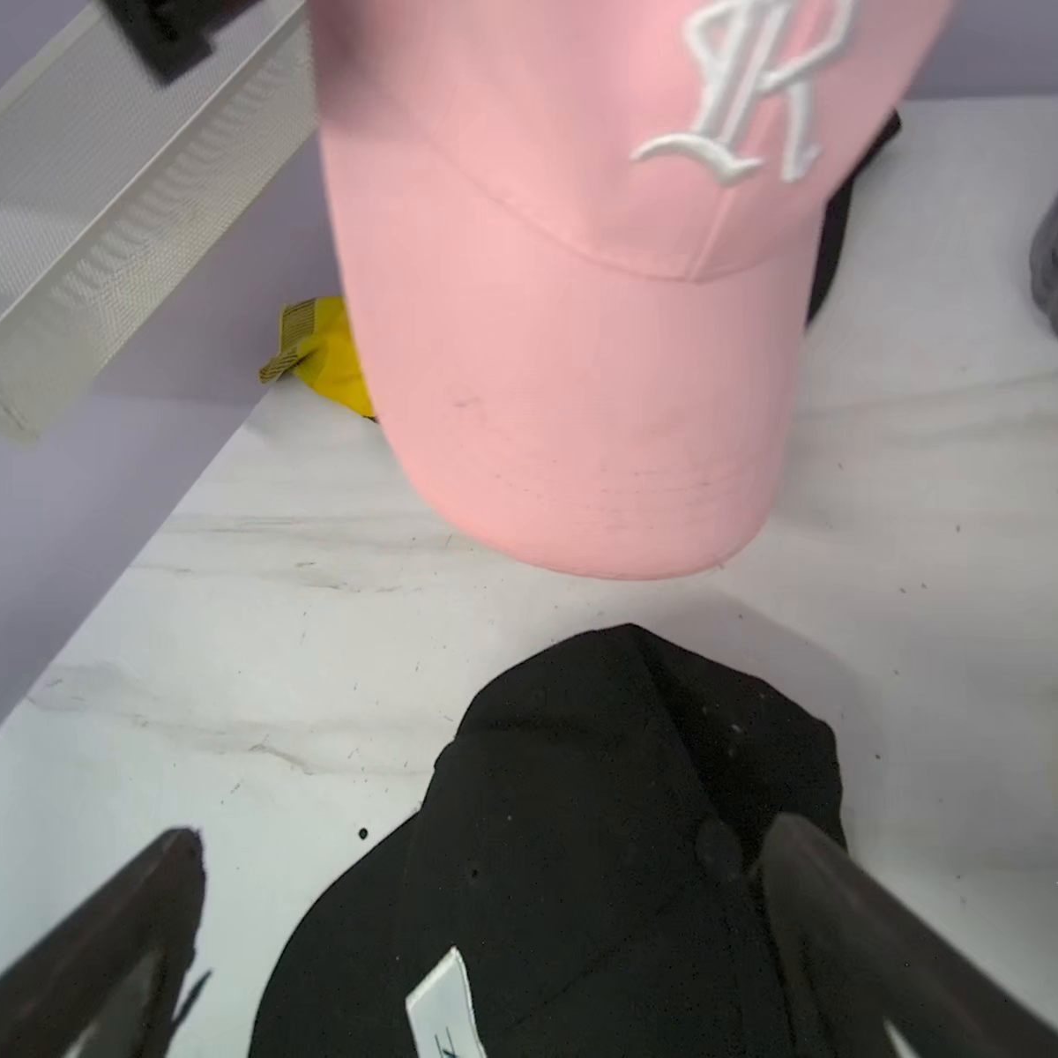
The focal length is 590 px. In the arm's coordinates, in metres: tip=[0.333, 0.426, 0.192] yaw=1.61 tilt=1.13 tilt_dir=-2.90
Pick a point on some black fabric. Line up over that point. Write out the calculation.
Black fabric: pixel (561, 865)
Spot straight below the gripper: (617, 909)
Error right in the picture ≈ -0.016 m
Error up in the picture ≈ 0.011 m
Picture right, in the arm's axes = (cos(yaw), sin(yaw)) = (cos(1.61), sin(1.61)) = (-0.039, 0.999)
Picture up, in the arm's axes = (-sin(yaw), cos(yaw)) = (-0.999, -0.039)
Move = error right × picture right + error up × picture up = -0.016 × (-0.039, 0.999) + 0.011 × (-0.999, -0.039) = (-0.010, -0.016) m
Target = tip + move = (0.333, 0.426) + (-0.010, -0.016) = (0.323, 0.410) m
Distance to move = √((-0.010)² + (-0.016)²) = 0.019 m
Lined up to begin with (within 0.02 m)? 0.019 < 0.02, so yes
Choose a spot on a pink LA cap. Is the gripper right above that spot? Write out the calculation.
Pink LA cap: pixel (584, 163)
Spot straight below the gripper: (617, 909)
Error right in the picture ≈ 0.038 m (measured parallel to the ground, though from here the point appears left of the landing spot)
Error up in the picture ≈ 0.093 m
Picture right, in the arm's axes = (cos(yaw), sin(yaw)) = (cos(1.61), sin(1.61)) = (-0.039, 0.999)
Picture up, in the arm's axes = (-sin(yaw), cos(yaw)) = (-0.999, -0.039)
Move = error right × picture right + error up × picture up = 0.038 × (-0.039, 0.999) + 0.093 × (-0.999, -0.039) = (-0.094, 0.034) m
Target = tip + move = (0.333, 0.426) + (-0.094, 0.034) = (0.239, 0.460) m
Distance to move = √((-0.094)² + 0.034²) = 0.100 m
Lined up (within 0.02 m)? 0.100 ≥ 0.02, so no
